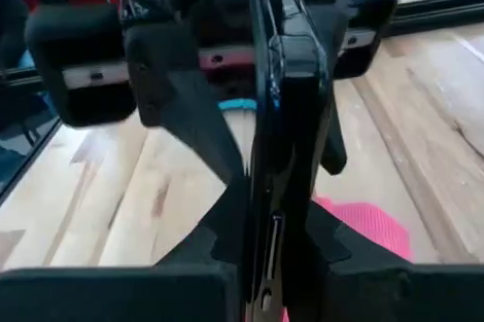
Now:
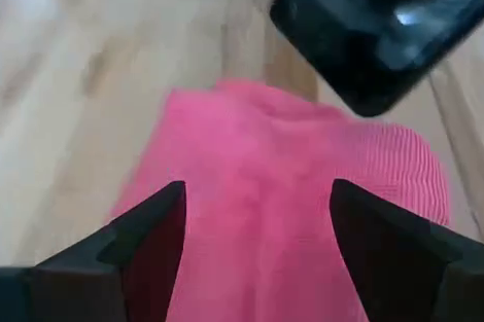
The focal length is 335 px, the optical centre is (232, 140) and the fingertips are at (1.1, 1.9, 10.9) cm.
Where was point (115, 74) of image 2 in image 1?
[174, 200]
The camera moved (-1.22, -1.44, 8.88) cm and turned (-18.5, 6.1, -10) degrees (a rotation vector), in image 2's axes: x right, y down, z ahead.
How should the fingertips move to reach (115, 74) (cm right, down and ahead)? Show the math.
Same point in image 1: (174, 200)
Lens distortion: small
With the camera's turn undone = (174, 200) rotated by (18.5, -6.1, 10) degrees = (136, 77)
Parallax in x = 136 - 115 = 21 px
Pixels from centre = 136 - 232 = -96 px
Depth = (focal length * move right - pixels from centre * move ahead) / parallax = (335 * (-1.22) - (-96) * 8.88) / 21 = (-408.7 - (-852.48)) / 21 = 443.78 / 21 = 21.1 cm
Right of the camera = (x - centre x) * depth / focal length = (115 - 232) * 21.1 / 335 = -7.4 cm
Down from the camera = (y - centre y) * depth / focal length = (74 - 140) * 21.1 / 335 = -4.2 cm
From the fingertips = (right, down, depth) - fingertips = (-7.4, -4.2, 21.1) - (1.1, 1.9, 10.9) = (-8.5, -6.1, 10.2) cm
If I closed now, would that point be between the fingertips? no
